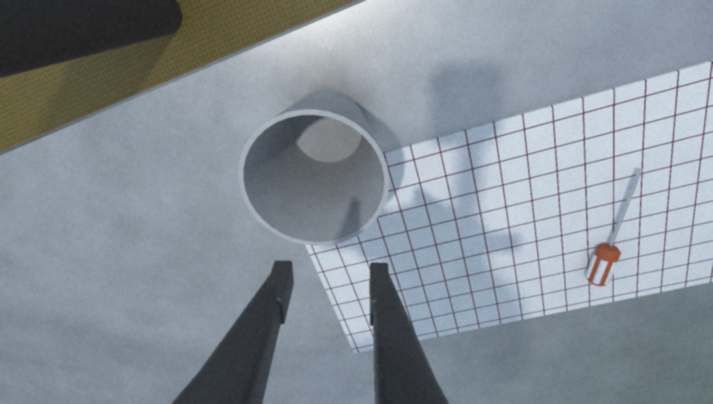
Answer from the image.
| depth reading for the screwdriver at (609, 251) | 361 mm |
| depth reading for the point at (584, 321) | 430 mm |
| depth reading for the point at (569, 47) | 295 mm |
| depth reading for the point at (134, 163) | 348 mm |
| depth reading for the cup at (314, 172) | 321 mm |
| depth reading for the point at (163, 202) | 366 mm |
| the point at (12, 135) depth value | 993 mm |
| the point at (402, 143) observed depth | 334 mm |
